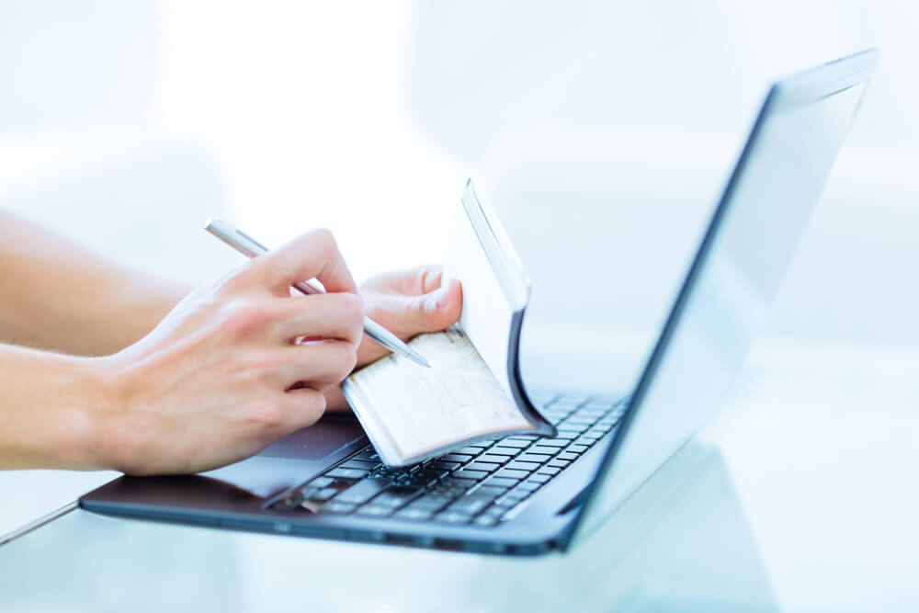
> Please tell me the depth of the point at 87,289 as seen from the camera.
A: 93.2 centimetres
B: 350.1 centimetres
C: 180.7 centimetres
A
> Judge whether the laptop keyboard lies more than 40 centimetres away from the camera.
A: Yes
B: No
A
> I wonder if the pen at pixel 309,288 is further away from the camera than the black laptop lid.
A: No
B: Yes
B
> What's the z-distance of the cheque booklet from the camera?
A: 34.6 centimetres
B: 75.9 centimetres
B
> Guess how far the point at 756,493 is from the lens.
A: 47.3 centimetres
B: 73.9 centimetres
B
